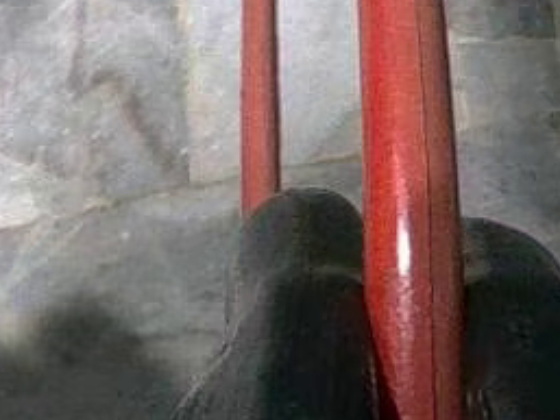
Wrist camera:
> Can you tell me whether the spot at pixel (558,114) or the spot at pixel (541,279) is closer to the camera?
In the depth comparison of the spot at pixel (558,114) and the spot at pixel (541,279), the closer one is the spot at pixel (541,279).
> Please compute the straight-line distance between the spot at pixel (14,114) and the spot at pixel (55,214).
The estimated distance from the spot at pixel (55,214) to the spot at pixel (14,114) is 8.4 centimetres.
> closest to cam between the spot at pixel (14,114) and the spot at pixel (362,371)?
When the spot at pixel (14,114) and the spot at pixel (362,371) are compared by distance to the camera, the closer is the spot at pixel (362,371).
